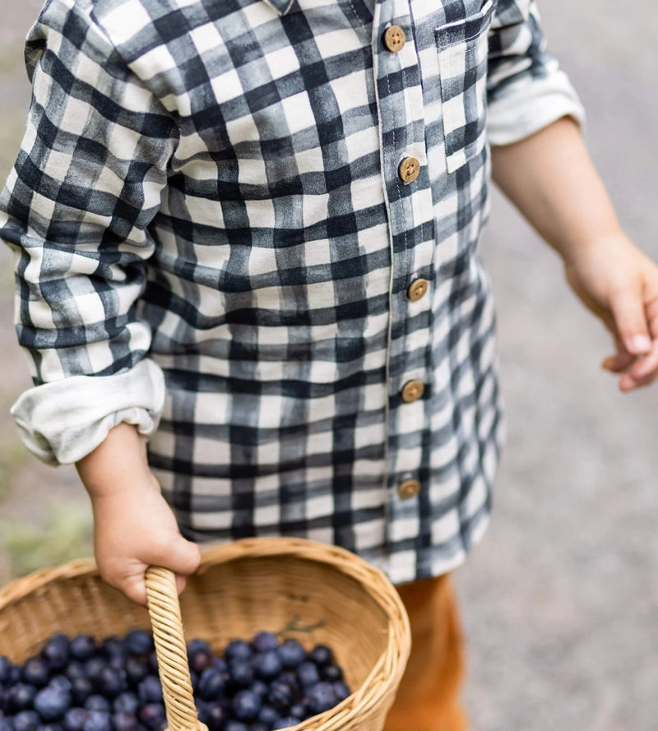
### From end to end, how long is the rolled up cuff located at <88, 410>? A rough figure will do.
100 mm

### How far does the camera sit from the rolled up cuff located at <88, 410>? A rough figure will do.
965 mm

